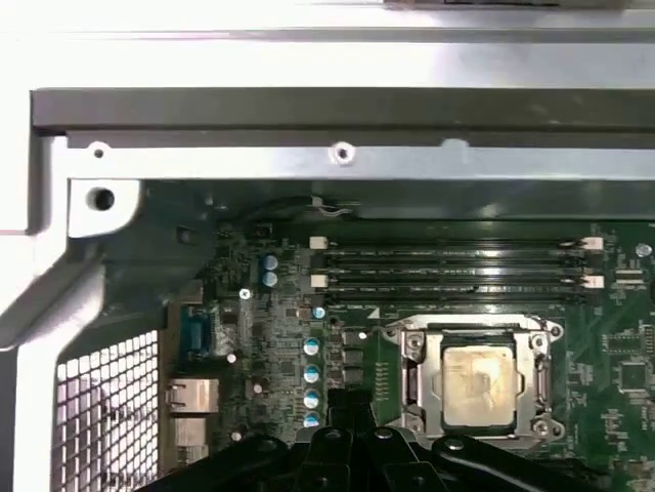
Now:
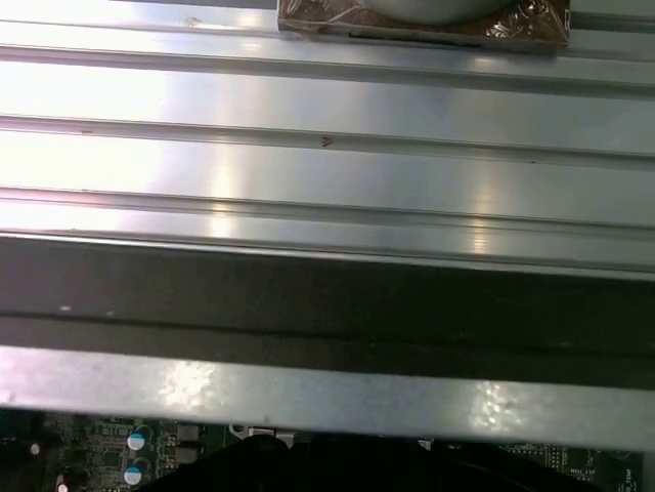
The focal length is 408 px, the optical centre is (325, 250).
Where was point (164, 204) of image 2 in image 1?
hidden
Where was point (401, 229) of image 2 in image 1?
hidden
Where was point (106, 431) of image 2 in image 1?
[280, 344]
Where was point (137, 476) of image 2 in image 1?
[315, 375]
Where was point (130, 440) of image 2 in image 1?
[306, 347]
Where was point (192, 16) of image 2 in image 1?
out of view
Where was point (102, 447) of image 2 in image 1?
[278, 357]
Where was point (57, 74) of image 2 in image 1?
[191, 50]
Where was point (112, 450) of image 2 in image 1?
[286, 359]
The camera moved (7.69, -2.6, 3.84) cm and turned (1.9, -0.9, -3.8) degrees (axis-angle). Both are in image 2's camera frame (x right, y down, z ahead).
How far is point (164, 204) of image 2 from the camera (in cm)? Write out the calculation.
Same point in image 1: hidden, so can't triangulate
Depth by eye ≈ 22.1 cm
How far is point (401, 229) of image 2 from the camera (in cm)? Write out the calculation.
Same point in image 1: hidden, so can't triangulate
Depth by eye ≈ 22.1 cm
